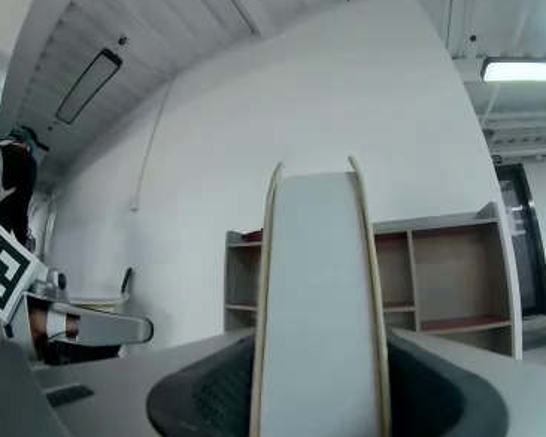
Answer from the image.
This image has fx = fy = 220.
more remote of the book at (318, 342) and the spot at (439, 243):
The spot at (439, 243)
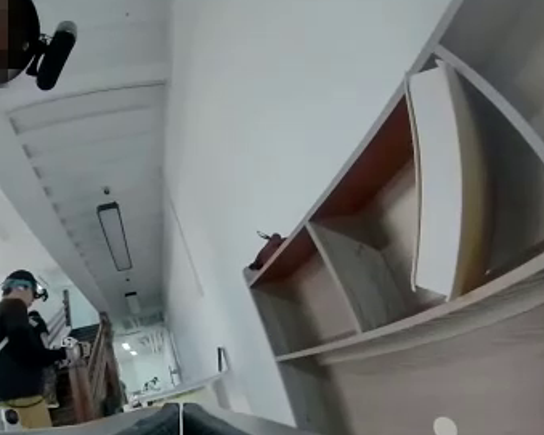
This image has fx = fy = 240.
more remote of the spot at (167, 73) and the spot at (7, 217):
The spot at (7, 217)
